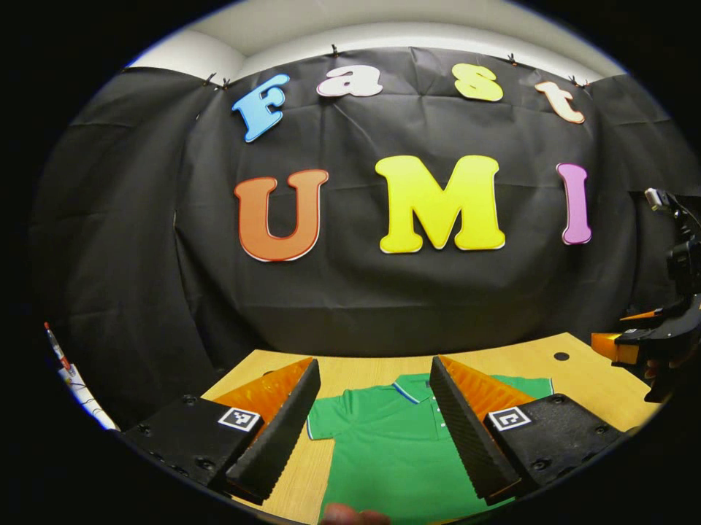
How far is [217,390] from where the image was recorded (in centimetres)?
43.3

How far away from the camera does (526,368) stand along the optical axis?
1.312 feet

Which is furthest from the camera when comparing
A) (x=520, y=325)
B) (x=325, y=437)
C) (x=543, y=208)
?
(x=520, y=325)

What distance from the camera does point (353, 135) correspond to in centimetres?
57.0

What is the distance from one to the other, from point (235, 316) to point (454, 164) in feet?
2.73

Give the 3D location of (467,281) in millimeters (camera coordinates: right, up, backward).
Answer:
(303, -55, -551)

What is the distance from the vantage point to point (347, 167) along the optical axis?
1.946 ft

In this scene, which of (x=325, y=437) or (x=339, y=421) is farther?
(x=339, y=421)

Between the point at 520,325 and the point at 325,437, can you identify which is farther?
the point at 520,325

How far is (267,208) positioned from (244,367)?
1.725 feet

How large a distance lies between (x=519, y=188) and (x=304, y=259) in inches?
25.54

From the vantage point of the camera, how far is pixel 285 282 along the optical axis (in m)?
0.65

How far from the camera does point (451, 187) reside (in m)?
0.53

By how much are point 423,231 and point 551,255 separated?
404mm

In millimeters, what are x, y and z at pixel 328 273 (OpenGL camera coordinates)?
(-59, -32, -628)

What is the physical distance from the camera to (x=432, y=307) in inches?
23.00

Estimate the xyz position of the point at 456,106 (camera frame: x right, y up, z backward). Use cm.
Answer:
(29.5, 54.0, -49.6)

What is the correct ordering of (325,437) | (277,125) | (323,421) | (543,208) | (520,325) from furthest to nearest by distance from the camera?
(277,125) > (520,325) > (543,208) > (323,421) > (325,437)

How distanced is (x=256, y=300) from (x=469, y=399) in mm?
681

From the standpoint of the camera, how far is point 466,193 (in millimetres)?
523

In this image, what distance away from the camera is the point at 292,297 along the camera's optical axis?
650 mm

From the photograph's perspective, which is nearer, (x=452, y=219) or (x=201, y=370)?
(x=452, y=219)

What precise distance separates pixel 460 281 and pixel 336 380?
42.9 cm
